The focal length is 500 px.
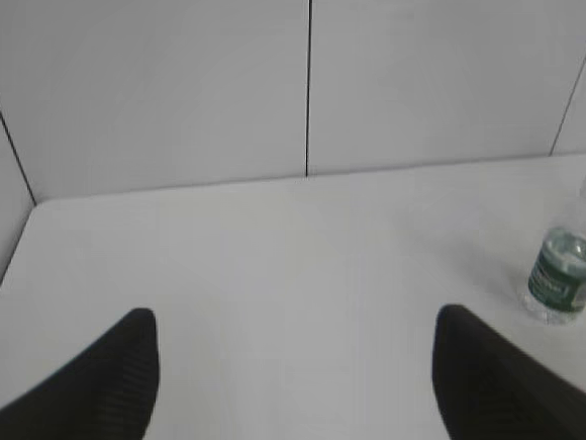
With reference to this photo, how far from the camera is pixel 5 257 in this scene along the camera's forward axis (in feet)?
2.079

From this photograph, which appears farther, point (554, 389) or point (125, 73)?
point (125, 73)

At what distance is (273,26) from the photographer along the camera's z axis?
0.609 meters

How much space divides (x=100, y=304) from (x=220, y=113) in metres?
0.289

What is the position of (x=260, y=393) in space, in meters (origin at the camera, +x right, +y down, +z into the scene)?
(-0.032, 0.168, 0.492)

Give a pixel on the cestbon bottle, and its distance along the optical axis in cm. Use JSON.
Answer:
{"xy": [565, 275], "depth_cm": 51.0}

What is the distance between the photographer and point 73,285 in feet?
1.964

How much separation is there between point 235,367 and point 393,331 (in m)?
0.172

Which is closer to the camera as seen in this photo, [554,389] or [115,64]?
[554,389]

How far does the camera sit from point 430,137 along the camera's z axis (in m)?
0.743

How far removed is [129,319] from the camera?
110 millimetres

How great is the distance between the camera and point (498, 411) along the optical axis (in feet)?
0.296

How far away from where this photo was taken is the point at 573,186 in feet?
2.424

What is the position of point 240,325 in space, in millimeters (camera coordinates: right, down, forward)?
(-57, 115, 552)

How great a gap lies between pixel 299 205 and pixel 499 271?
10.65 inches

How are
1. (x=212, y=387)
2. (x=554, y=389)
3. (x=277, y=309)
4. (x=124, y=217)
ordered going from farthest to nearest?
(x=124, y=217)
(x=277, y=309)
(x=212, y=387)
(x=554, y=389)

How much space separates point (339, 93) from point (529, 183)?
316 mm

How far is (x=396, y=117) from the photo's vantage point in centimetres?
71.5
